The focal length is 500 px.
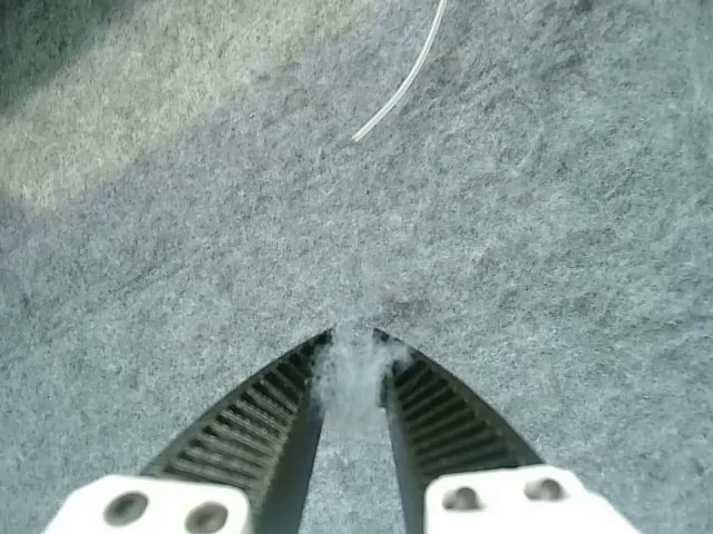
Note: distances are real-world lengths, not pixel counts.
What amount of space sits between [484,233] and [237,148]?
0.126m

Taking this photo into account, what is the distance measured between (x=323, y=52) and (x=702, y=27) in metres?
0.154

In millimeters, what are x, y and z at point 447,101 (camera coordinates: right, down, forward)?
(39, -72, 219)

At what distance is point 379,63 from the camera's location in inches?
8.95

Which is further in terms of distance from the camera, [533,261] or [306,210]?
[306,210]

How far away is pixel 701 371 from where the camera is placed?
192mm

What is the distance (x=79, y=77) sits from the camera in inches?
10.90

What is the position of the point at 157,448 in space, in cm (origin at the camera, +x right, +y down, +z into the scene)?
(-10.5, 9.6, 26.7)

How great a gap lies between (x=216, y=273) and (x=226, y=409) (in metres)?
0.165

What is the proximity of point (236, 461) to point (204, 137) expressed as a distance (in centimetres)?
20.3

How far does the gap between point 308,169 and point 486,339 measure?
11.3 cm

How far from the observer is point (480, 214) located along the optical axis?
0.708 feet

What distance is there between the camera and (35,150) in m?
0.287

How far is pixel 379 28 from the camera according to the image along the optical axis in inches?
8.94

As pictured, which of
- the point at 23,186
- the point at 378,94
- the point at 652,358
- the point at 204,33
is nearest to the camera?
the point at 652,358

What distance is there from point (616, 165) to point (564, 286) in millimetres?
52

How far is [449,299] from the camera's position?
0.722 feet

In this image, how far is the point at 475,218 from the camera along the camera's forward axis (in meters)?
0.216

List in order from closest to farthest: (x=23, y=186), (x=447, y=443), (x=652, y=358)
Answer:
(x=447, y=443), (x=652, y=358), (x=23, y=186)

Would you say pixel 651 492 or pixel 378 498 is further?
pixel 378 498

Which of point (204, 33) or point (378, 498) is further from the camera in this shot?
point (204, 33)

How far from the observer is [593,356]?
203 mm

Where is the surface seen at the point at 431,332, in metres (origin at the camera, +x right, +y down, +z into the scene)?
(0.033, 0.029, 0.222)
